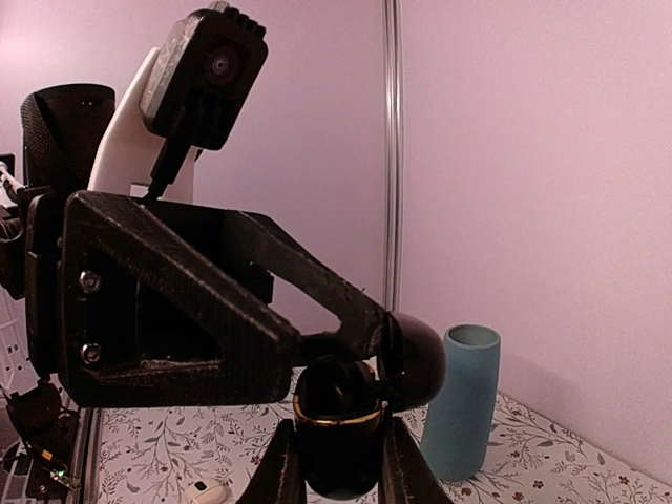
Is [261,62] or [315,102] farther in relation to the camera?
[315,102]

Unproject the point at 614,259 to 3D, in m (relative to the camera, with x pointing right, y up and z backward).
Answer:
(0.397, -0.014, -0.407)

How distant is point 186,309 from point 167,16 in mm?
713

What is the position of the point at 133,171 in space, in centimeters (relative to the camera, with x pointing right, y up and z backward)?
(-8.1, 3.1, -12.5)

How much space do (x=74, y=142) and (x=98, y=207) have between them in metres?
0.103

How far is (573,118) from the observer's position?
437mm

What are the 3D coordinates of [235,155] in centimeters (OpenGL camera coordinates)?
(-19.9, 18.4, -66.3)

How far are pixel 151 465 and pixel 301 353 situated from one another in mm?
496

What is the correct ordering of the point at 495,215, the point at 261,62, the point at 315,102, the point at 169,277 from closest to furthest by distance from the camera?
the point at 169,277, the point at 261,62, the point at 495,215, the point at 315,102

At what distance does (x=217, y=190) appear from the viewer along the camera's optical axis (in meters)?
0.661

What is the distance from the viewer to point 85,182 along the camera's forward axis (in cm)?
14.8

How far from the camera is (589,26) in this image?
0.369 m

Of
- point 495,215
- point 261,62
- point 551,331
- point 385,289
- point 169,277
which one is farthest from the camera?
point 385,289

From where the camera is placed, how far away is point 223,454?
0.468 m

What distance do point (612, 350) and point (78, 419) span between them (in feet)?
2.937

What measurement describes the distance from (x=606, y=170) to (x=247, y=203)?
2.084 feet

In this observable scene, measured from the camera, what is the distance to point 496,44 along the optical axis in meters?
0.532

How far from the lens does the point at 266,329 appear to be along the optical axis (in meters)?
0.066

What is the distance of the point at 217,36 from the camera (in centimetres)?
10.7

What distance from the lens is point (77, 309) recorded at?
0.081 metres

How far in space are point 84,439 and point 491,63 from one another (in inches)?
38.33

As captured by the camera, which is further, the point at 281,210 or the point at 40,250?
the point at 281,210
